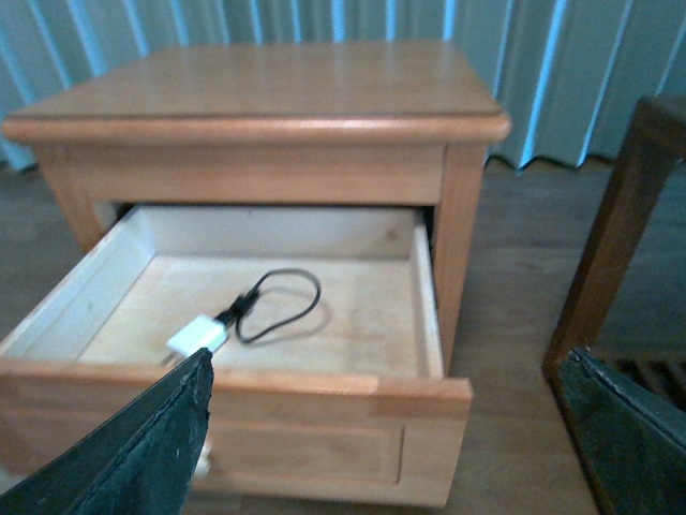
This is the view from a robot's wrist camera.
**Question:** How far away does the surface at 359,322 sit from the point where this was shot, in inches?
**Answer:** 17.5 inches, roughly.

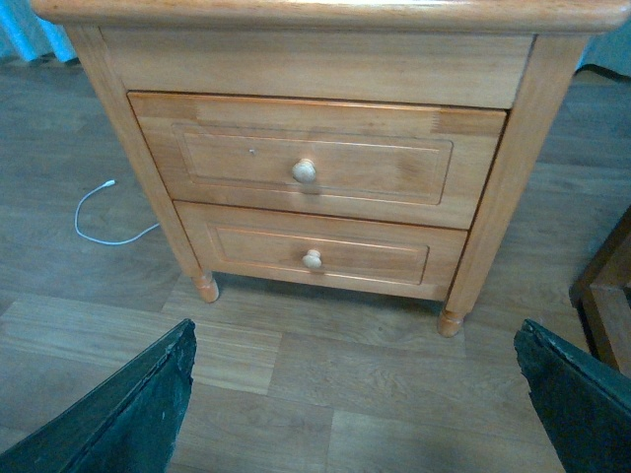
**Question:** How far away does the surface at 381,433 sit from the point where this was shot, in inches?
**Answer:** 21.2 inches, roughly.

